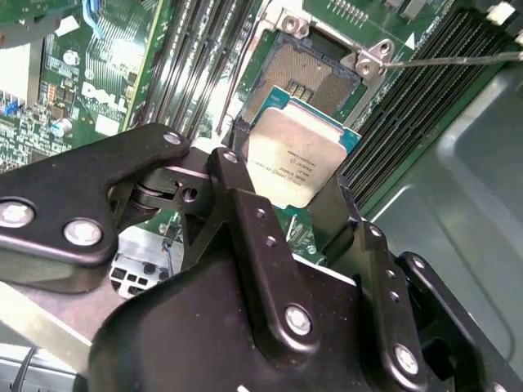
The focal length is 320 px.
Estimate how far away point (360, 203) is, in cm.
22.9
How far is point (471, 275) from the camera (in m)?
0.148
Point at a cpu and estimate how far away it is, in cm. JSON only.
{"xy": [298, 159], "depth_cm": 14.5}
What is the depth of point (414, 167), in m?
0.211
